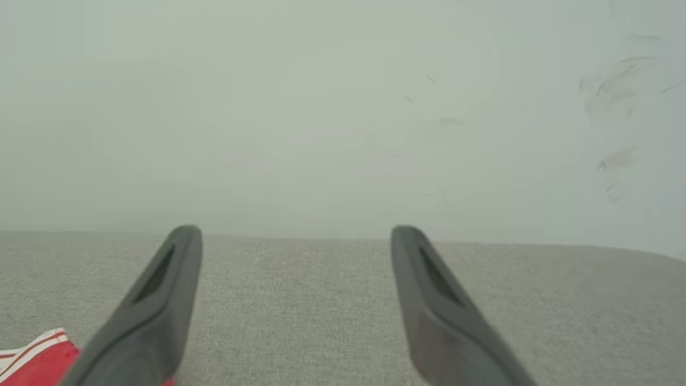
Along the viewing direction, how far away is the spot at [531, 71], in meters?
0.590 meters
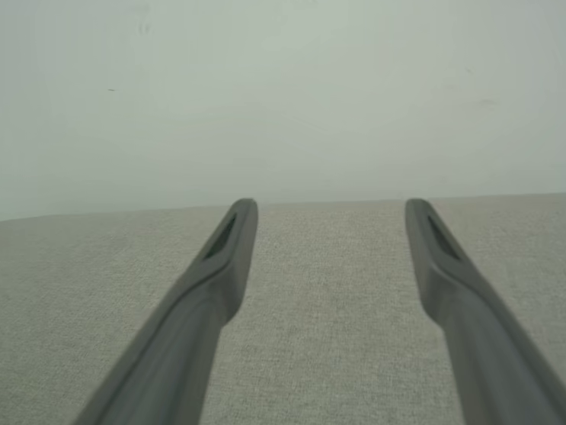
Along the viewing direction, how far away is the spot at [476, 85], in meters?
0.536 meters
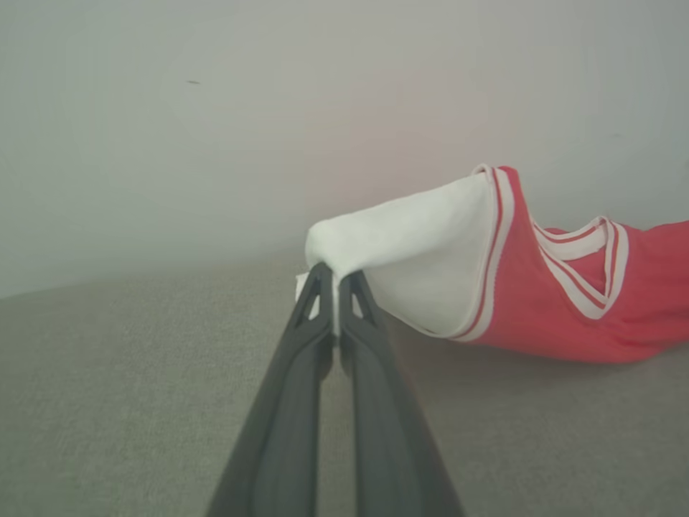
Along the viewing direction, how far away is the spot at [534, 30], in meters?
0.434 meters
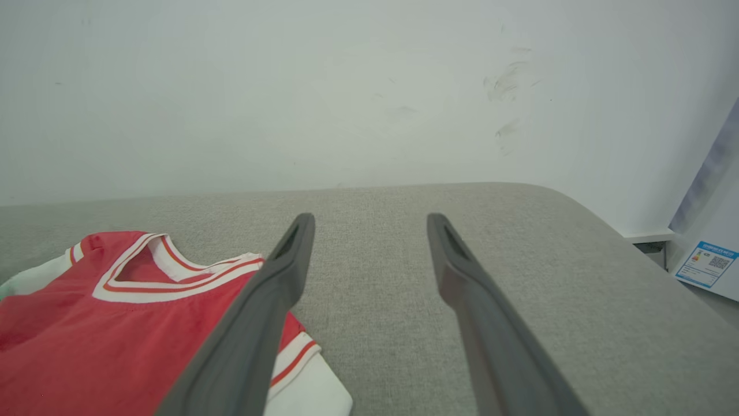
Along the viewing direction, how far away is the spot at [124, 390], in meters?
0.138 meters
